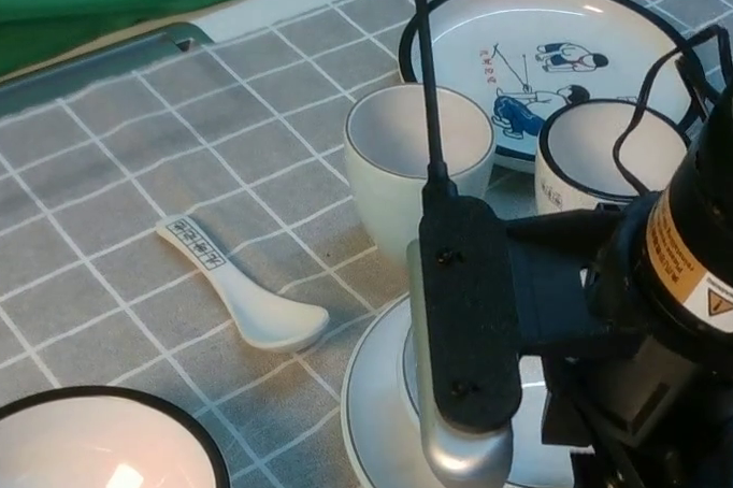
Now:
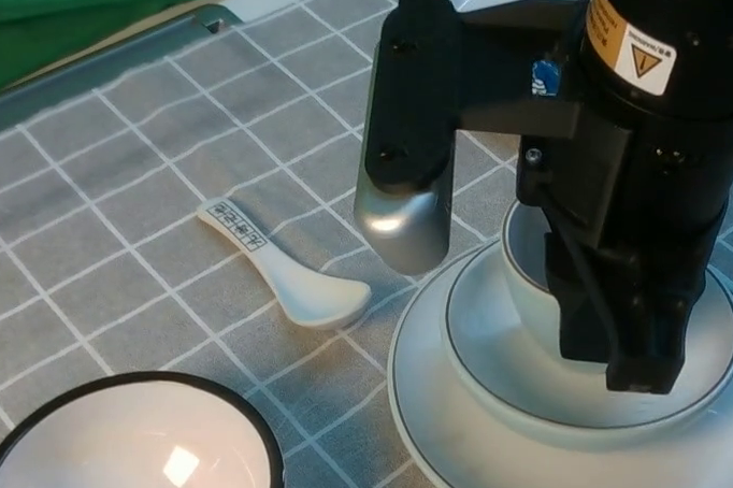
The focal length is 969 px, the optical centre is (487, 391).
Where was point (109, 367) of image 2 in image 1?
[56, 379]
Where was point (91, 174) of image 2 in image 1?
[50, 183]
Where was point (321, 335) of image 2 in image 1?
[276, 358]
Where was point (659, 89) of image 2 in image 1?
moved
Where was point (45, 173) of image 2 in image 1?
[3, 180]
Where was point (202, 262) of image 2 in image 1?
[158, 278]
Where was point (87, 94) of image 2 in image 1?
[51, 103]
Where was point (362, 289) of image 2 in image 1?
[320, 314]
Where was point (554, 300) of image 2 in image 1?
moved
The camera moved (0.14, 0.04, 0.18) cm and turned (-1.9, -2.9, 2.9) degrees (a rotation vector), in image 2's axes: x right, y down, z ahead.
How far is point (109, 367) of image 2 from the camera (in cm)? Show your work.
Match in image 1: (56, 379)
Lens distortion: small
Without the rotation = (56, 379) rotated by (1.9, 2.9, -2.9) degrees = (112, 368)
Disparity in x = 112 - 109 = 3 px, too small to triangulate
Estimated depth: about 46.0 cm
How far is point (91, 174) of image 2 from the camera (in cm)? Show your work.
Match in image 1: (50, 183)
Lens distortion: small
Without the rotation = (50, 183) rotated by (1.9, 2.9, -2.9) degrees = (94, 175)
Disparity in x = 94 - 91 = 3 px, too small to triangulate
Estimated depth: about 53.1 cm
